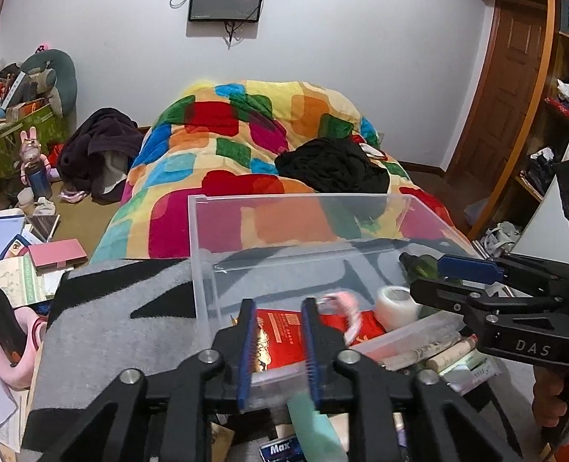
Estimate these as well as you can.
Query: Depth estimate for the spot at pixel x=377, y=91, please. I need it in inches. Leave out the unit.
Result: 65
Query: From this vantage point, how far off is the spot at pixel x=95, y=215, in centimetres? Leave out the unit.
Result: 65
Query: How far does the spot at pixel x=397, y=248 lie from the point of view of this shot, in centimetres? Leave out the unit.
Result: 32
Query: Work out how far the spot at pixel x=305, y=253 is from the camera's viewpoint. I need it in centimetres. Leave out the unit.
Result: 29
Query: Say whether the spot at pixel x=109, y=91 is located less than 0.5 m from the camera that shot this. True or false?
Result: false
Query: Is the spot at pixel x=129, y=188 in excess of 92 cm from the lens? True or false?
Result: false
